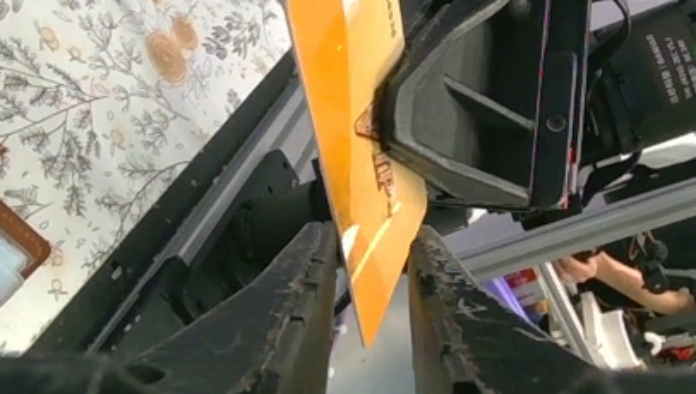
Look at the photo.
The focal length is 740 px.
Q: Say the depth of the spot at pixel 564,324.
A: 1.296 meters or so.
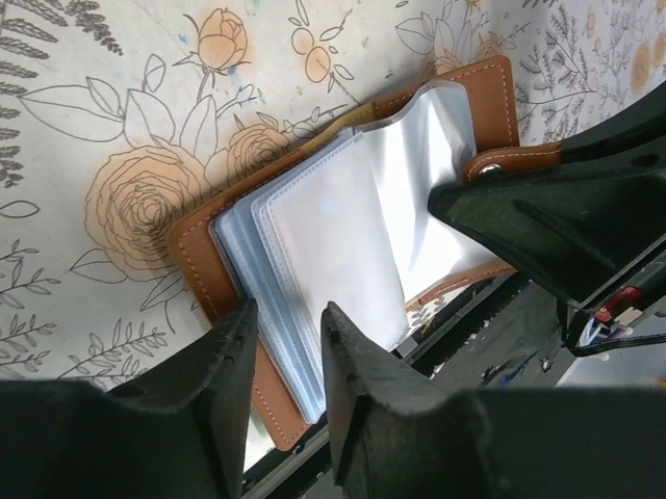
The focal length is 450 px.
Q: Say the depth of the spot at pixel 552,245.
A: 0.203 meters or so.
